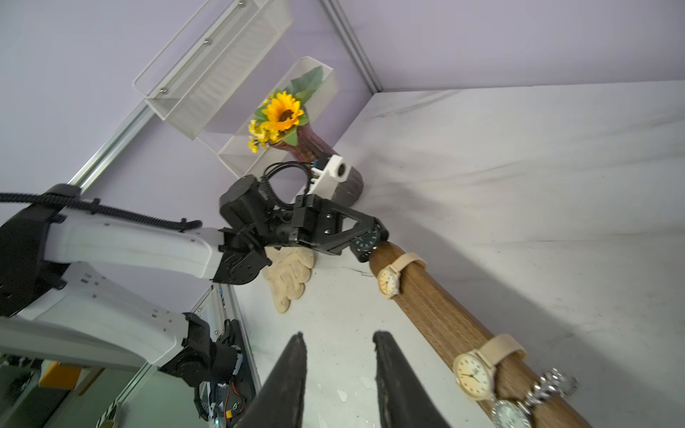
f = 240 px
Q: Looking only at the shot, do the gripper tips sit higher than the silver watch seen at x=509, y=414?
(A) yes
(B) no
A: (A) yes
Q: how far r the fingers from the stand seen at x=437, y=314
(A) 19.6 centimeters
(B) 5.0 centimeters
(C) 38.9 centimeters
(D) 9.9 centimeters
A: (A) 19.6 centimeters
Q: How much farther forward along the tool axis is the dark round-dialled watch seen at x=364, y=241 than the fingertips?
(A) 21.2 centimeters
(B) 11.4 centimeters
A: (A) 21.2 centimeters
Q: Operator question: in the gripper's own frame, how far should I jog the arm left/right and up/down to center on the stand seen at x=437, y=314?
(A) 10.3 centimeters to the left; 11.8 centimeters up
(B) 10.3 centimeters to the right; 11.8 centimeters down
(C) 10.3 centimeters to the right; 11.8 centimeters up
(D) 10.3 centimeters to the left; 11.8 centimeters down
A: (B) 10.3 centimeters to the right; 11.8 centimeters down
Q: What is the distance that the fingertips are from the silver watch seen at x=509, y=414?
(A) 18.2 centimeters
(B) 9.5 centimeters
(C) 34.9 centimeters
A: (A) 18.2 centimeters
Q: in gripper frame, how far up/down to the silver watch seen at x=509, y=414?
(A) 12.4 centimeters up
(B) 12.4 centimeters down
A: (B) 12.4 centimeters down
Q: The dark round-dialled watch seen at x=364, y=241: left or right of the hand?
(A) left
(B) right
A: (B) right
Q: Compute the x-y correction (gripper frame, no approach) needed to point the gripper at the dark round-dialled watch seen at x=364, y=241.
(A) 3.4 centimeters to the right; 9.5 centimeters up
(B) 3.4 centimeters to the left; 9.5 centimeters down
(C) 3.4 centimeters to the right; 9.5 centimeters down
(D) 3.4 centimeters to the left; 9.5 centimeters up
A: (C) 3.4 centimeters to the right; 9.5 centimeters down
